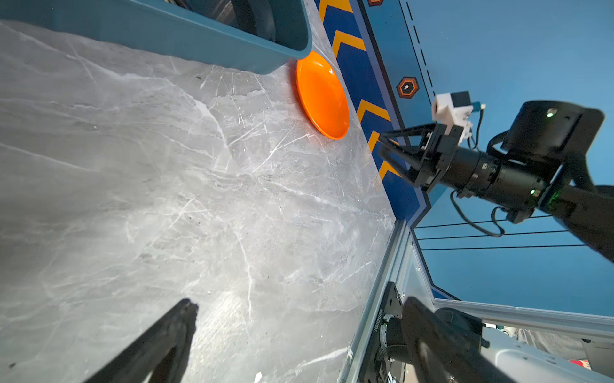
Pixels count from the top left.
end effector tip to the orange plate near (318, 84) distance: 0.381 m.
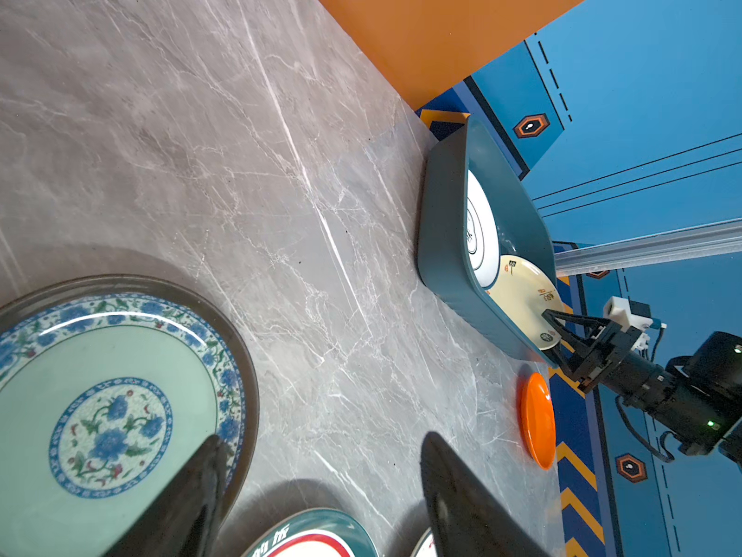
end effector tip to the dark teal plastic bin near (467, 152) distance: 0.372 m.
